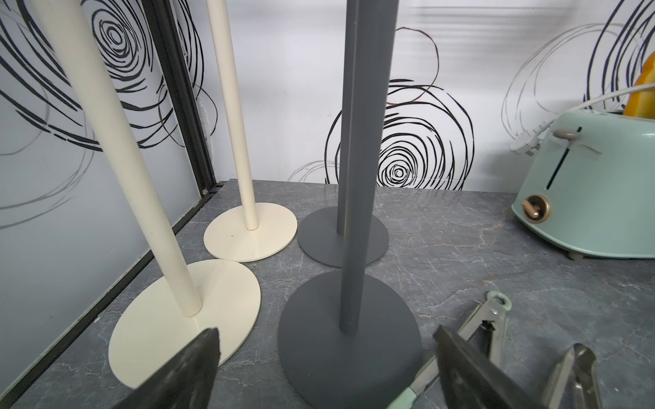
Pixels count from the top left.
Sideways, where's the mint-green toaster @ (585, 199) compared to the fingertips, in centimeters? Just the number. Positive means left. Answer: -31.8
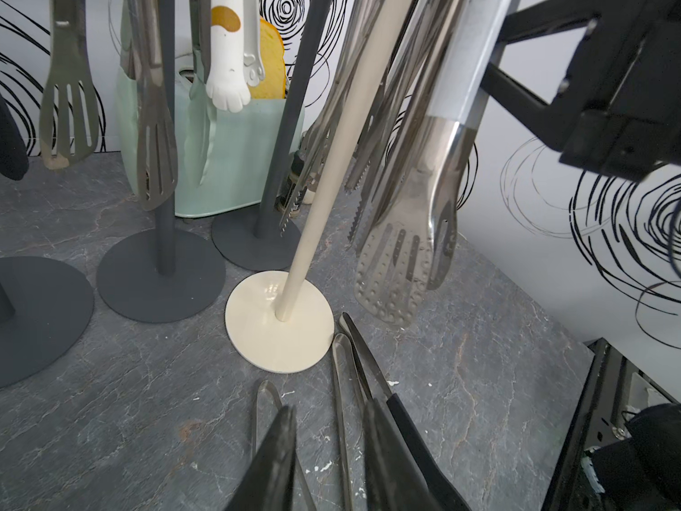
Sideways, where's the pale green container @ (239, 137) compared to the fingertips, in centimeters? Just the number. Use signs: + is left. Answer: 11.8
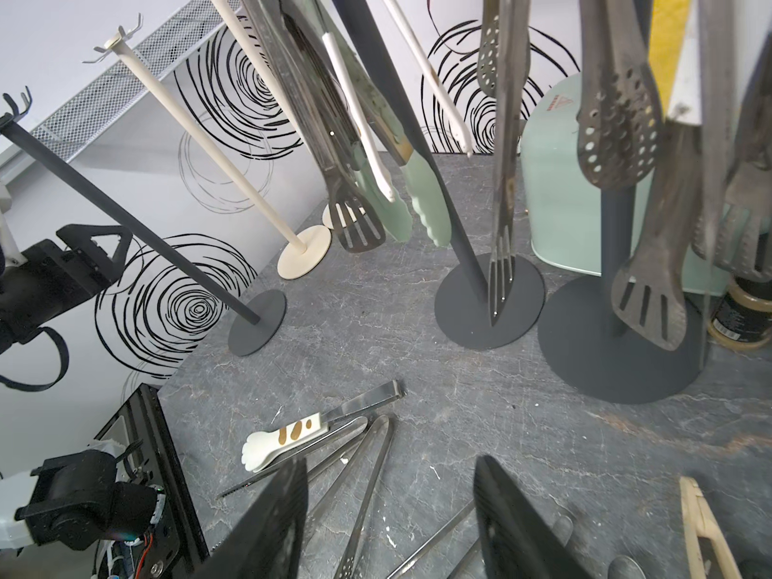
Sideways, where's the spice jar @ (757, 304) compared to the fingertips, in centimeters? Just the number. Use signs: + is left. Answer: -26.3
